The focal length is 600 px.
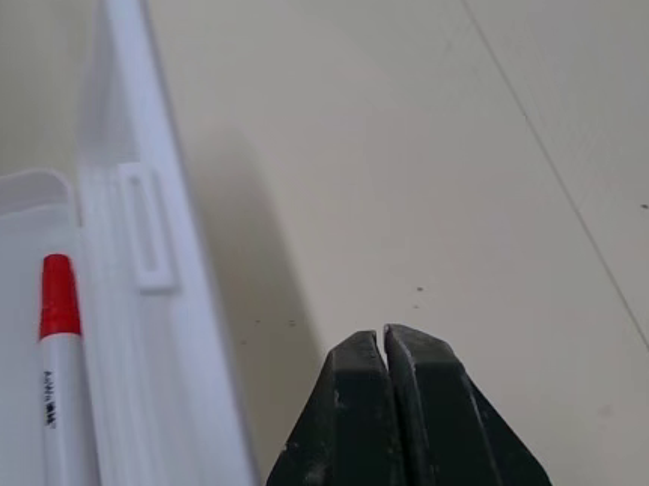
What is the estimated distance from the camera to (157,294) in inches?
4.23

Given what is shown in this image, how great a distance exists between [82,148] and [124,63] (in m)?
0.113

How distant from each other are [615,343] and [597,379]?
1.7cm

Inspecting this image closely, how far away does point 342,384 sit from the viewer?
0.075 m

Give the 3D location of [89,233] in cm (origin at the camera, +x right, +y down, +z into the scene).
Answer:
(-8.1, -0.3, 20.6)

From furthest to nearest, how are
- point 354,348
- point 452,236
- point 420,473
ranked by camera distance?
point 452,236 > point 354,348 > point 420,473

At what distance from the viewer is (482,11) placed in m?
0.299

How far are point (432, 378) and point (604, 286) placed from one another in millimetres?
171

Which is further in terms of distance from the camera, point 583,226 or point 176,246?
point 583,226

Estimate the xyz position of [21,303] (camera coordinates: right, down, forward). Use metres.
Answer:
(-0.104, 0.021, 0.201)

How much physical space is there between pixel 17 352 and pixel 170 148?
0.117 metres

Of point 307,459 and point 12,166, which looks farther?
point 12,166

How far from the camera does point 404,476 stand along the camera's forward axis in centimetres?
6.4

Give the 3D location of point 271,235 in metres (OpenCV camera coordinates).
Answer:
(-0.020, -0.003, 0.224)

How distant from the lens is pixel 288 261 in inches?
8.58

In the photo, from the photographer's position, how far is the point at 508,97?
269mm

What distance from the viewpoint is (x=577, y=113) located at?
265 mm

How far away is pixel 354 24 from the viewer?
28.9 centimetres

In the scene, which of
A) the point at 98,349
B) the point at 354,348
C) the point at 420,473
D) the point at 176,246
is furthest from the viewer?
the point at 98,349

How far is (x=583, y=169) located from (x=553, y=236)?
39mm

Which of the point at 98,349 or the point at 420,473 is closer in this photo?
the point at 420,473

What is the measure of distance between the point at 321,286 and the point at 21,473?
0.366ft

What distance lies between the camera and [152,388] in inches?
6.51
